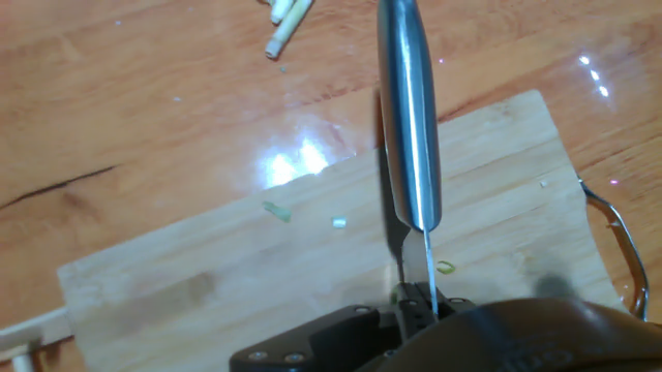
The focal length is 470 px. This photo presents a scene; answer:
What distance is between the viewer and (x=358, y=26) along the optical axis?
335mm

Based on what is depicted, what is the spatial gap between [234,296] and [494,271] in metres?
0.166

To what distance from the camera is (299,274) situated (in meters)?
0.297

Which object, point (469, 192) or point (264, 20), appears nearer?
point (469, 192)

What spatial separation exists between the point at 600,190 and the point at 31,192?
38.9cm

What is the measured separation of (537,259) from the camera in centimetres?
30.0

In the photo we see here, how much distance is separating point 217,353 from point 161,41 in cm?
21.6

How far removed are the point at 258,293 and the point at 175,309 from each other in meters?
0.052

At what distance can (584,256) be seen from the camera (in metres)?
0.300

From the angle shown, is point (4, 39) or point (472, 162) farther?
point (4, 39)

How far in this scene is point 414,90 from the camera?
179 mm

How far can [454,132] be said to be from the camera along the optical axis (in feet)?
1.015

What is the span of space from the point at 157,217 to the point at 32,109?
117mm

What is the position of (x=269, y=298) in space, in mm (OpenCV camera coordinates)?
(-43, 69, 295)

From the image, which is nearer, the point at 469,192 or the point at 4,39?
the point at 469,192

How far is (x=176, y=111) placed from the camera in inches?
12.84

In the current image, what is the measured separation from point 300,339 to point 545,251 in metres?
0.232

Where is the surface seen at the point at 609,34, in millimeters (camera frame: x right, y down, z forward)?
(195, -110, 337)

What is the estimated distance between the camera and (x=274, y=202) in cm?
30.2

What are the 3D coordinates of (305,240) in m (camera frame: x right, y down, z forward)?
(-0.021, 0.034, 0.300)

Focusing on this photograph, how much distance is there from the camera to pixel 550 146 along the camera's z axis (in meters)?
0.309
